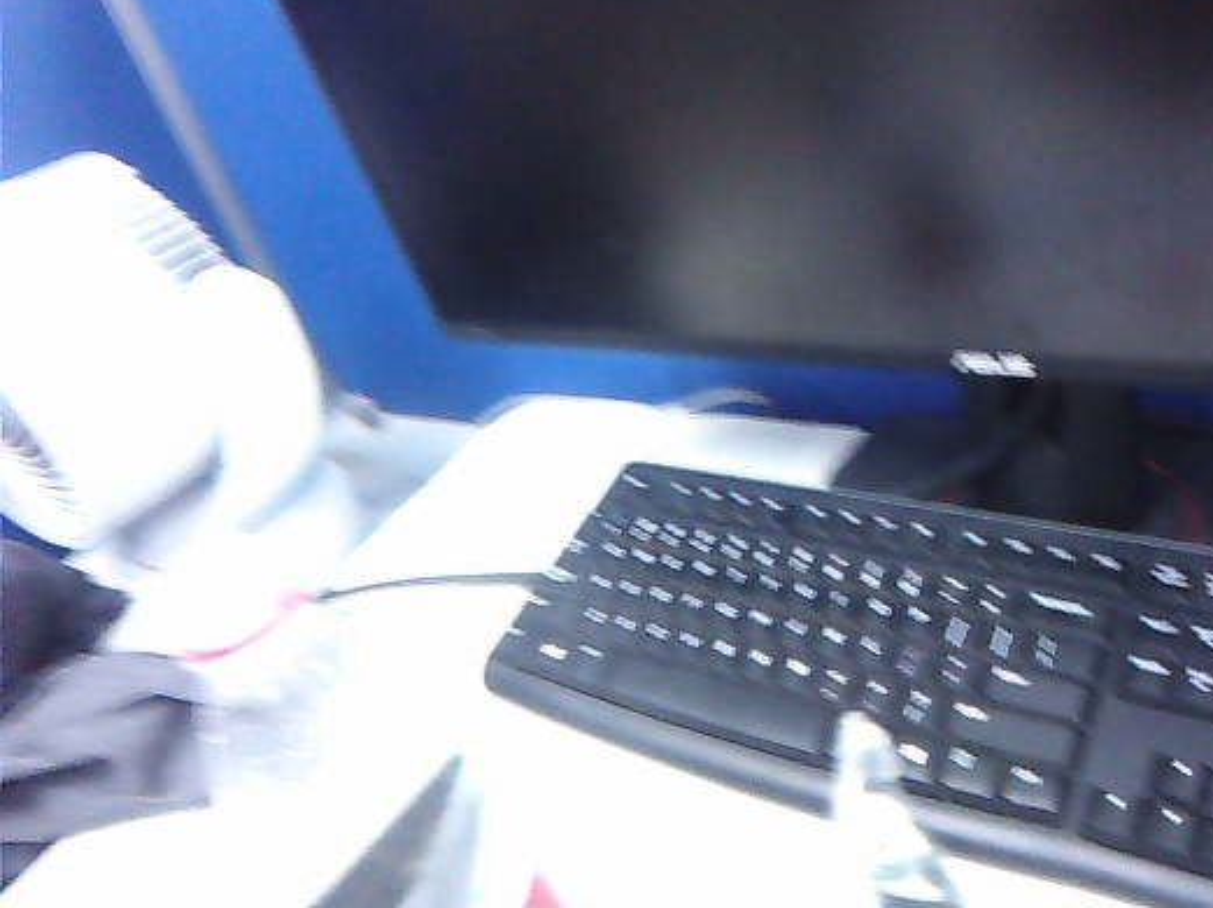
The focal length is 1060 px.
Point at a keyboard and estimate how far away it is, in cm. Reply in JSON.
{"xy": [1130, 715], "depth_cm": 40.2}
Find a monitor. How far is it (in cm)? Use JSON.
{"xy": [1079, 87], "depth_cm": 33.7}
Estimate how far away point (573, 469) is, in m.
0.68
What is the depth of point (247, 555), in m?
0.68
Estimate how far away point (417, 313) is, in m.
0.83
